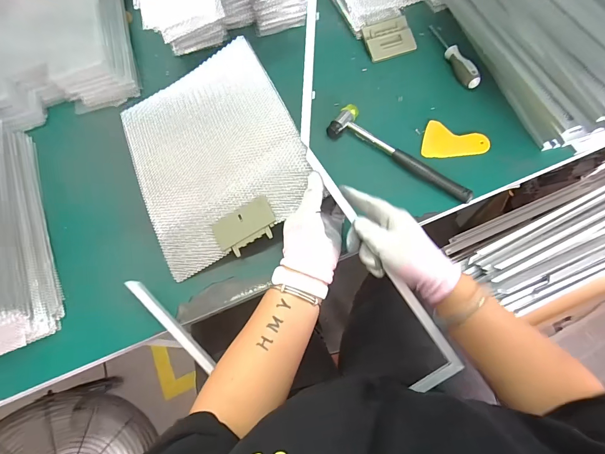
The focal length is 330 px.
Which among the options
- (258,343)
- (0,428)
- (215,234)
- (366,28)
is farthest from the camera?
(0,428)

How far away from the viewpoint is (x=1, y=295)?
396mm

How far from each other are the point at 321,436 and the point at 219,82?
51.0cm

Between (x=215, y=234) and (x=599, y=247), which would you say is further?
(x=599, y=247)

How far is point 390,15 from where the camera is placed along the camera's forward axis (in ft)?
2.026

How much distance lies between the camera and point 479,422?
0.268 metres

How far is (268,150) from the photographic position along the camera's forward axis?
1.542 ft

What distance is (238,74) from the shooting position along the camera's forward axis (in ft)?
1.742

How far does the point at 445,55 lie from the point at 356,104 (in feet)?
0.609

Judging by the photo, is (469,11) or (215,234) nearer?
(215,234)

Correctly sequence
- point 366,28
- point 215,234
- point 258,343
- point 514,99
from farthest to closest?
point 366,28 → point 514,99 → point 215,234 → point 258,343

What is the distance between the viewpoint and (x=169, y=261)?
1.574 feet

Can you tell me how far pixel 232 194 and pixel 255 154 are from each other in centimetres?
6.6

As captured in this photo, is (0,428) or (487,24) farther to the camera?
(0,428)

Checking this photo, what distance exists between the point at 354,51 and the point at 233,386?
58.2 centimetres

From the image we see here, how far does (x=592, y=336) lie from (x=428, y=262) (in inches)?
29.34

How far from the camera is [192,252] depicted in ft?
1.558

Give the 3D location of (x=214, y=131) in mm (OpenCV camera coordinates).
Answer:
(-132, -143, 511)

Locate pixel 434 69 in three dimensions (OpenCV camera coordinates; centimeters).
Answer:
(23.1, -27.3, 58.1)

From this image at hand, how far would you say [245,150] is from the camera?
1.577 feet

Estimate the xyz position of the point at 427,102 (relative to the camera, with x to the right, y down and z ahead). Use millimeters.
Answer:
(214, -212, 568)

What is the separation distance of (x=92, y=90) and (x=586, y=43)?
2.279ft

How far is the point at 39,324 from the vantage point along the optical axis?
0.432 metres
